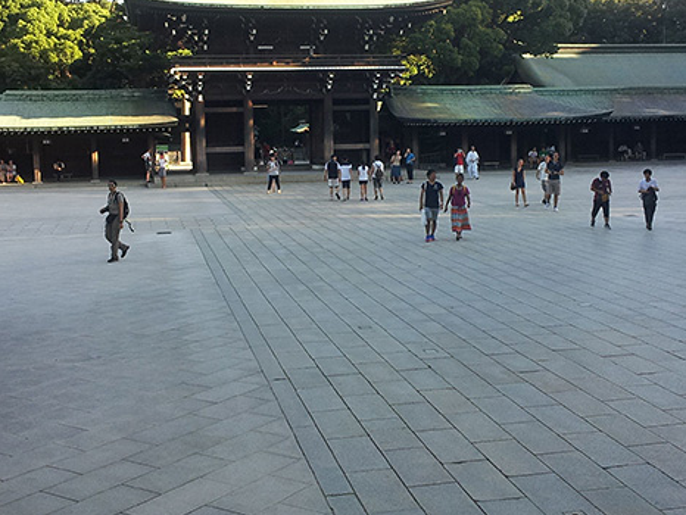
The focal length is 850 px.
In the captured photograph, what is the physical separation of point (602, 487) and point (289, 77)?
3350 centimetres

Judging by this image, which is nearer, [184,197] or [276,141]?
[184,197]

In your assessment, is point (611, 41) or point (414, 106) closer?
point (414, 106)

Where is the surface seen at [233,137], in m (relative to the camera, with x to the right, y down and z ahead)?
(-5.16, -5.66, 39.84)

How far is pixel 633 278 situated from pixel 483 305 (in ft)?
9.85

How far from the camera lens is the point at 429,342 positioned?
9.34 meters

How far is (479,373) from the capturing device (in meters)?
8.11

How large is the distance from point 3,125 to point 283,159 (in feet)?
50.6

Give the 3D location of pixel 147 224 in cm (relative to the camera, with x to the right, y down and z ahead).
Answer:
(-495, -85, 2162)

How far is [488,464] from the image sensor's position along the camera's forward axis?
5.96m

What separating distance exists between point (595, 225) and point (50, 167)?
2819 centimetres

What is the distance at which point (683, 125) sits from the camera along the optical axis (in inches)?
1824

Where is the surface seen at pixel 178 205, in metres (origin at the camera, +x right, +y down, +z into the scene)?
(-5.20, -1.67, 26.93)

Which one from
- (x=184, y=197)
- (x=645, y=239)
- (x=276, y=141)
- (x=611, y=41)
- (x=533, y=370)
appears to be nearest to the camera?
(x=533, y=370)

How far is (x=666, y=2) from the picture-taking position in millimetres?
64152

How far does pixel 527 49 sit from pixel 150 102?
22349 millimetres

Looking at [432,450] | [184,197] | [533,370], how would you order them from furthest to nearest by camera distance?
[184,197] > [533,370] > [432,450]

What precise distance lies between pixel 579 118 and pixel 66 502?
3968 cm

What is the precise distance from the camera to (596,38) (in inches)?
2643

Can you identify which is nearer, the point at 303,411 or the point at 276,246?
the point at 303,411

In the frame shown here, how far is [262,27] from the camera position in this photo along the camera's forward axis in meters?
37.7

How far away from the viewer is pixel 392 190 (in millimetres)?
31160

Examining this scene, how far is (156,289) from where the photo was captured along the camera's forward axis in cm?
1298
